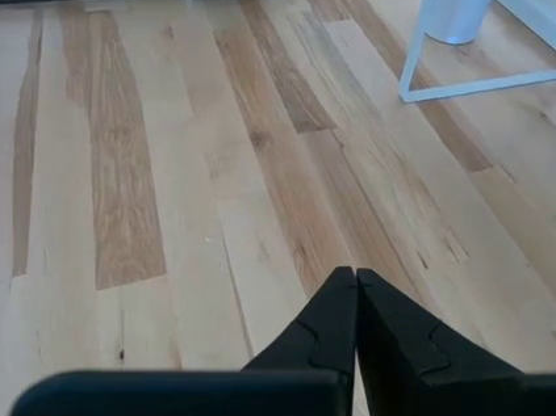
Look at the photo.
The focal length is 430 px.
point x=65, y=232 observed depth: 12.6 inches.
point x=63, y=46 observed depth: 18.4 inches.
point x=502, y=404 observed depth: 1.4 inches.
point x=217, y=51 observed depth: 18.5 inches.
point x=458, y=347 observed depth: 2.5 inches.
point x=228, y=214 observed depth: 13.1 inches.
